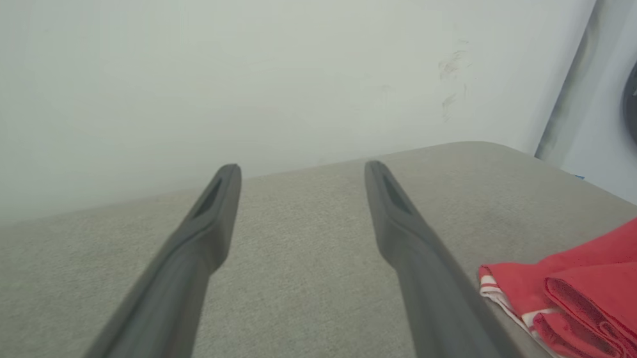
how far away is pixel <484, 174> from the camera in this shot
Use centimetres. Answer: 48.5
How big is the depth gap between pixel <283, 38> and pixel <172, 221> (centimetres)? Answer: 17.9
Pixel <597, 142> vs pixel <480, 248>: is the first one farther from the camera? Answer: yep
At what distance from the camera does pixel <376, 84> appear (centimetres)? Answer: 66.4
